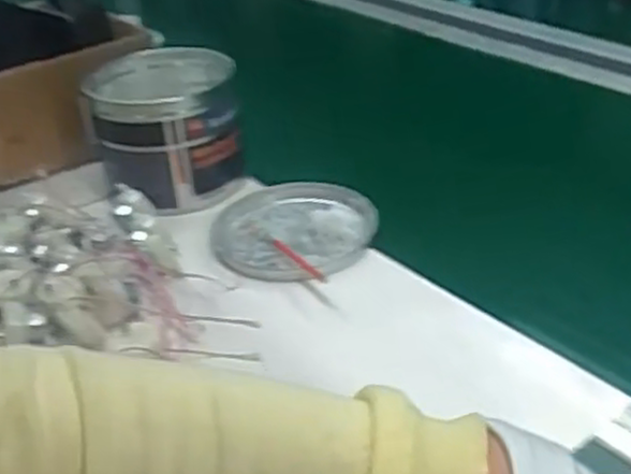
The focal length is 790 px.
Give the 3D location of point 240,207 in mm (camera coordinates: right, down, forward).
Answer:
(-64, -23, 684)

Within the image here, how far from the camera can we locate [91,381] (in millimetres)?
299

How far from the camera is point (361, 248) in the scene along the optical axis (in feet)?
2.024

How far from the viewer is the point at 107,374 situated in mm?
304

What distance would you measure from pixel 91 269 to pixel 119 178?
132mm

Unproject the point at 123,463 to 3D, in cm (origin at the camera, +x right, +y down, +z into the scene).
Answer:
(-7.1, 8.4, 29.0)

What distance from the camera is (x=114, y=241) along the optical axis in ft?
1.984

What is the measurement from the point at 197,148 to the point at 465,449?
43.2 centimetres

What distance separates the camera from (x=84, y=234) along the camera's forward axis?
0.618 meters

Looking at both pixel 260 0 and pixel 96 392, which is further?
pixel 260 0

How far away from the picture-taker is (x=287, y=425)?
293mm

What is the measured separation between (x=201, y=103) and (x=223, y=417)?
399mm

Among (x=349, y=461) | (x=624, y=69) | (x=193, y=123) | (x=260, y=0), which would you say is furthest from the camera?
(x=260, y=0)

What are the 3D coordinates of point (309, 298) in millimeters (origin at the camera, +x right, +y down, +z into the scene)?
(-5, 46, 579)

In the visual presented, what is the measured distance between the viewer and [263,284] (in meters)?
0.588

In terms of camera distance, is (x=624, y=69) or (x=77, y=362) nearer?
(x=77, y=362)

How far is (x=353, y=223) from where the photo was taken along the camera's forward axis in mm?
627

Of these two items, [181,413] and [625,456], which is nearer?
[181,413]

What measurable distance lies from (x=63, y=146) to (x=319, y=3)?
66.7cm

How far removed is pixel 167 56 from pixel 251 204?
0.560 ft

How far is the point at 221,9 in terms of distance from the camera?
1472 millimetres

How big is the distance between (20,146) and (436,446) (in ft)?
1.829

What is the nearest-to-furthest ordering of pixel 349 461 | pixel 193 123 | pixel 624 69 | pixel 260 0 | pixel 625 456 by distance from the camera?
pixel 349 461 < pixel 625 456 < pixel 193 123 < pixel 624 69 < pixel 260 0
